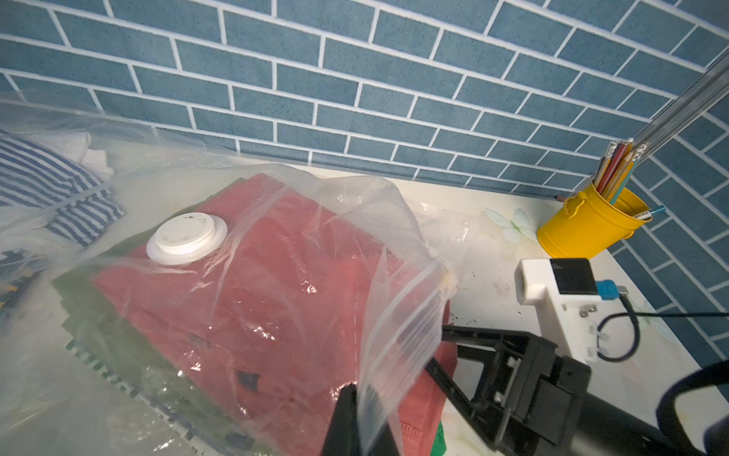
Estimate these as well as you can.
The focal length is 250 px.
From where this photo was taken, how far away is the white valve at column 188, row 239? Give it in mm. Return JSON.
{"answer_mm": 206}
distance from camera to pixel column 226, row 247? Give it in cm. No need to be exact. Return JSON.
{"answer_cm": 22}
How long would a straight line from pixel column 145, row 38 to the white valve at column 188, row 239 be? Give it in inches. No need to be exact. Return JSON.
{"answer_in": 11}
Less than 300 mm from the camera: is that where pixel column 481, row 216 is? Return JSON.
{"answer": false}
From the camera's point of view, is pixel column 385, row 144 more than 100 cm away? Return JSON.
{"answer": false}
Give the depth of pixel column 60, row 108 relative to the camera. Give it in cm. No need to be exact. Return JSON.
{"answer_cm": 36}
